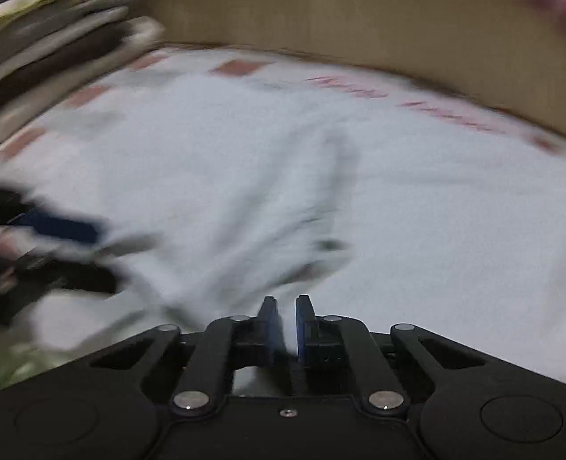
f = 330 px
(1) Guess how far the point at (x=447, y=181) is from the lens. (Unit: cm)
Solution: approx. 22.3cm
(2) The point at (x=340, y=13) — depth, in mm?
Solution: approx. 376mm
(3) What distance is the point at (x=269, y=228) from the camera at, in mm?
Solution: approx. 195mm
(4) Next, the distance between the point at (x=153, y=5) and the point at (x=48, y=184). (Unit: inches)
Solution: approx. 18.7in
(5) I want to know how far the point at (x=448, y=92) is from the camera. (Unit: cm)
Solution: approx. 34.6cm
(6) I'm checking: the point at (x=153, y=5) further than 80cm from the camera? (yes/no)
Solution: no
